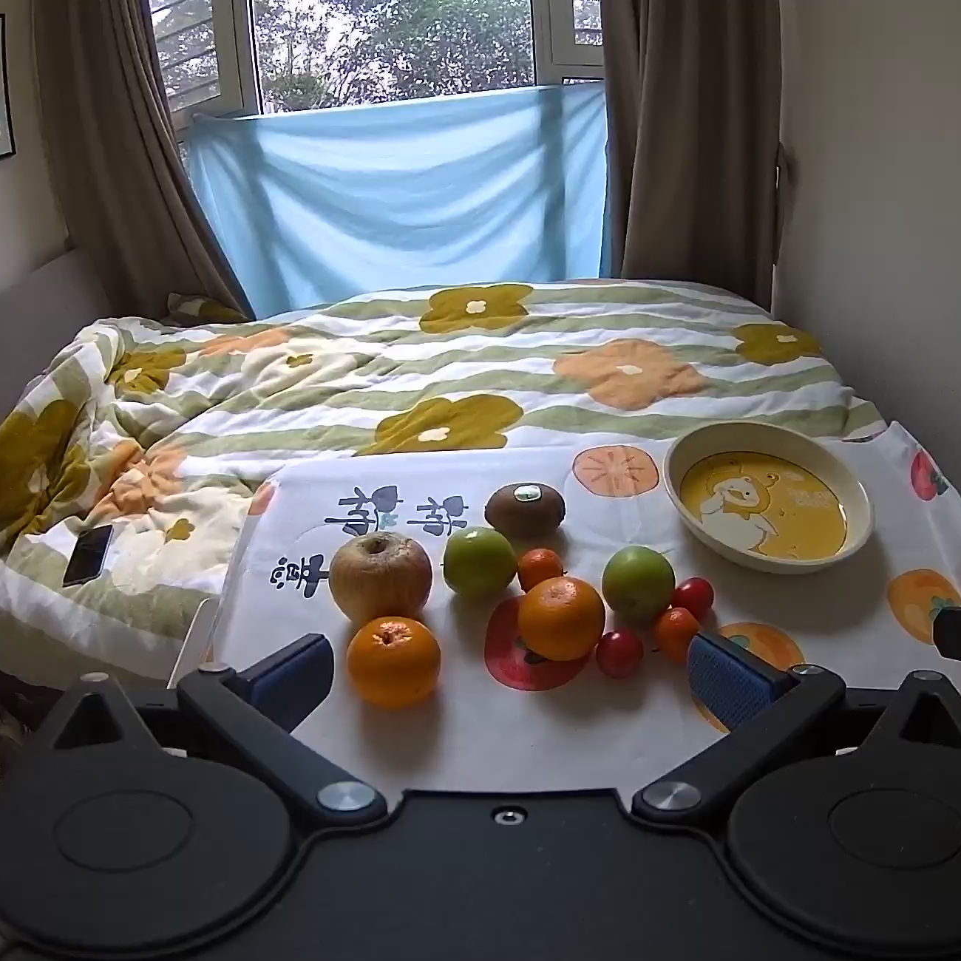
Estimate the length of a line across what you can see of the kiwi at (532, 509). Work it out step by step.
Real size ≈ 6.5 cm
Opposite edges: (485, 516), (564, 505)
Apparent size = √((564 − 485)² + (516 − 505)²) = 80 px
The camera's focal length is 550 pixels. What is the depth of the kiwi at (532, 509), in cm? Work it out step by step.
Distance from the camera = focal length × real size ÷ apparent size = 550 × 6.5 ÷ 80 = 44.7 cm
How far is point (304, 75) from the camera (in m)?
1.184
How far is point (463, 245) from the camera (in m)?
1.583
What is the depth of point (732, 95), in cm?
112.7
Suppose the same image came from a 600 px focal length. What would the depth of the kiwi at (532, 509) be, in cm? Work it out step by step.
Distance from the camera = focal length × real size ÷ apparent size = 600 × 6.5 ÷ 80 = 48.8 cm
